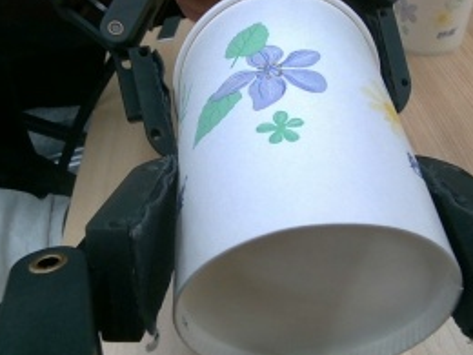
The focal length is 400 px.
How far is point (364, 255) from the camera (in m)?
0.07
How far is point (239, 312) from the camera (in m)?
0.07
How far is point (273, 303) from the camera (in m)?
0.07
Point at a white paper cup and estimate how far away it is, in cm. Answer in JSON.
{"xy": [317, 286], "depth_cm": 7.1}
